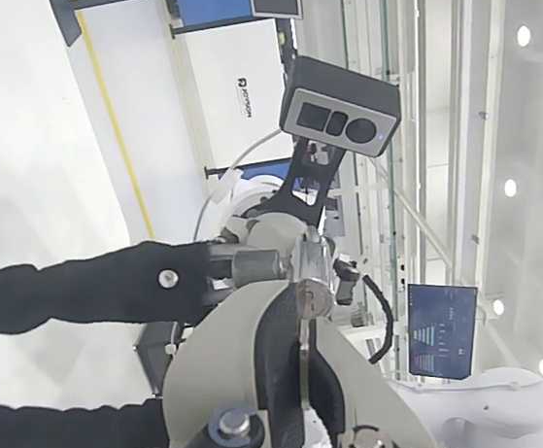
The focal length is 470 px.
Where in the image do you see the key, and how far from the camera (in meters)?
[304,369], 0.114 meters

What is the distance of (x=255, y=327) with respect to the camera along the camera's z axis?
102mm

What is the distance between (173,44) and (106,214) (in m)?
3.381

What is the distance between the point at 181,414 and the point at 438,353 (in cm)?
405.3

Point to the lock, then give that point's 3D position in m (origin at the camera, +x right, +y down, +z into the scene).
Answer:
(256,266), at (-0.006, 0.017, 0.190)

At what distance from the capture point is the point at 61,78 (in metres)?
0.589

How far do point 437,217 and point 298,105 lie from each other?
517.5 centimetres

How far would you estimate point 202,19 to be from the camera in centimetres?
353.5

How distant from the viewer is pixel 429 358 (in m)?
3.777

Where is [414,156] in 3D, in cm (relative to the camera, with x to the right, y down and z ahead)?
(147.0, -68.4, 489.9)

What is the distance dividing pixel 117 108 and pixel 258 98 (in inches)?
56.36

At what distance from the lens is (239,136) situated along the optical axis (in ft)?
12.992

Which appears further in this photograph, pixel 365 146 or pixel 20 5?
pixel 20 5

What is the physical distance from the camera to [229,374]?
0.094 meters

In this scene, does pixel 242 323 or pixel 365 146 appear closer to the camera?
pixel 242 323

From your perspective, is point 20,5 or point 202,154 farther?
point 202,154

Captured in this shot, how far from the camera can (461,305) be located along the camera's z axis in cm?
362.8

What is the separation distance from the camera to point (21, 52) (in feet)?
1.663

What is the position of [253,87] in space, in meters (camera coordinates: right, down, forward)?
(-0.136, -1.029, 3.821)
